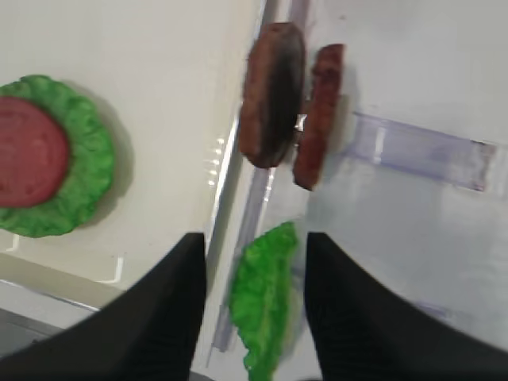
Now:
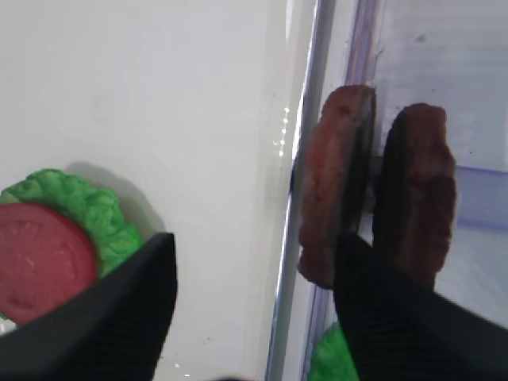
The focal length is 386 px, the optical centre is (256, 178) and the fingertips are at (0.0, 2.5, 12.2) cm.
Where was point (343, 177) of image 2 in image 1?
[271, 68]
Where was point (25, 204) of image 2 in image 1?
[14, 99]
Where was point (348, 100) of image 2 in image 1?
[280, 26]
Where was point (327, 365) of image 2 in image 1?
[253, 266]
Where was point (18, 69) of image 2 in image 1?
out of view
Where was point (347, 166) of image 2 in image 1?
[274, 64]
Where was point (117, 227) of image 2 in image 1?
[92, 127]
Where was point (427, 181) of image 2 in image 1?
[323, 70]
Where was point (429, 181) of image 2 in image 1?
[324, 70]
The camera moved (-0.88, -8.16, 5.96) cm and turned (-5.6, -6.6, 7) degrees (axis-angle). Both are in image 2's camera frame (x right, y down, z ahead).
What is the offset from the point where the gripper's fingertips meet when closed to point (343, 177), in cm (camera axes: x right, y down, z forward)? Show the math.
Same point in image 1: (271, 68)
Lens distortion: small
Without the rotation = (271, 68) rotated by (5.6, 6.6, -7) degrees = (301, 21)
Shift in y = 21 − 177 = -156 px
Pixels from centre = 21 − 178 = -157 px
Depth = (focal length × move down − pixels from centre × move ahead) ÷ shift = (386 × (-8.16) − (-157) × 5.96) ÷ (-156) = (-3149.76 − (-935.72)) ÷ (-156) = -2214.04 ÷ (-156) = 14.2 cm
Right of the camera = (x − centre x) × depth ÷ focal length = (343 − 256) × 14.2 ÷ 386 = 3.2 cm
Down from the camera = (y − centre y) × depth ÷ focal length = (177 − 178) × 14.2 ÷ 386 = 0.0 cm
Offset = (right, down, depth) − fingertips = (3.2, 0.0, 14.2) − (0.0, 2.5, 12.2) = (3.2, -2.5, 2.0) cm
Is that point where the fingertips would close? no
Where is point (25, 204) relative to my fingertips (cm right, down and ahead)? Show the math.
Same point in image 1: (14, 99)
Lens distortion: small
Without the rotation = (14, 99) rotated by (5.6, 6.6, -7) degrees = (58, 92)
Shift in y = 92 − 204 = -112 px
Pixels from centre = 92 − 178 = -86 px
Depth = (focal length × move down − pixels from centre × move ahead) ÷ shift = (386 × (-8.16) − (-86) × 5.96) ÷ (-112) = (-3149.76 − (-512.56)) ÷ (-112) = -2637.2 ÷ (-112) = 23.5 cm
Right of the camera = (x − centre x) × depth ÷ focal length = (25 − 256) × 23.5 ÷ 386 = -14.1 cm
Down from the camera = (y − centre y) × depth ÷ focal length = (204 − 178) × 23.5 ÷ 386 = 1.6 cm
Offset = (right, down, depth) − fingertips = (-14.1, 1.6, 23.5) − (0.0, 2.5, 12.2) = (-14.1, -0.9, 11.3) cm
Is that point where the fingertips would close? no
